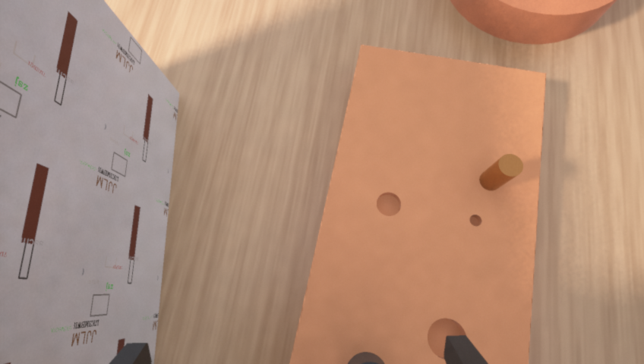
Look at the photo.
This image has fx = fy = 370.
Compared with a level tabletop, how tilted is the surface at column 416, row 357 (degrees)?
approximately 0°
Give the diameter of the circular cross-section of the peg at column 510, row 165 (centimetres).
approximately 1.0 cm
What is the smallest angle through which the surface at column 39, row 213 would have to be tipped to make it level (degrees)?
approximately 90°
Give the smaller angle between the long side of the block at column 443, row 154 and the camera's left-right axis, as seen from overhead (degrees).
approximately 78°
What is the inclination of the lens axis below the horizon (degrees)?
approximately 73°
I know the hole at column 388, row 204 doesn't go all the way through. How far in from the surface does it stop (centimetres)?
approximately 0.5 cm
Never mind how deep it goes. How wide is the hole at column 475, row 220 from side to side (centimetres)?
approximately 0.5 cm
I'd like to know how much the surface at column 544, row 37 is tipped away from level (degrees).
approximately 90°
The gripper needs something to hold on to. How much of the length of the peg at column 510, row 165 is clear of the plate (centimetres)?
approximately 2.2 cm
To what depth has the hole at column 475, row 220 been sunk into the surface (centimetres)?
approximately 0.4 cm
